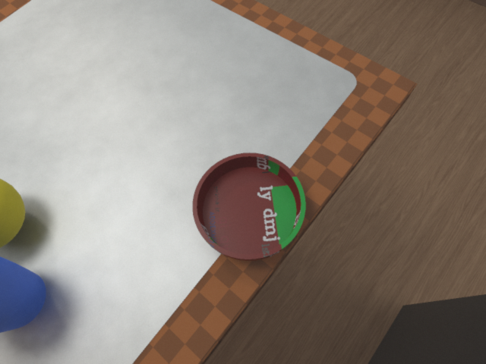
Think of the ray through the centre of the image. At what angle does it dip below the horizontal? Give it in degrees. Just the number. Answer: 66
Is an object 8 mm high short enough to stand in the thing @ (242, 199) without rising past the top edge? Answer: yes
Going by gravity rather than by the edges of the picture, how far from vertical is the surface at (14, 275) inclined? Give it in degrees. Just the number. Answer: 5
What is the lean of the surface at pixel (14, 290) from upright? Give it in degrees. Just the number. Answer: 5
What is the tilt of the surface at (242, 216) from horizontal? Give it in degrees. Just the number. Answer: 0
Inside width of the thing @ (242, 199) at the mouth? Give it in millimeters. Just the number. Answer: 87
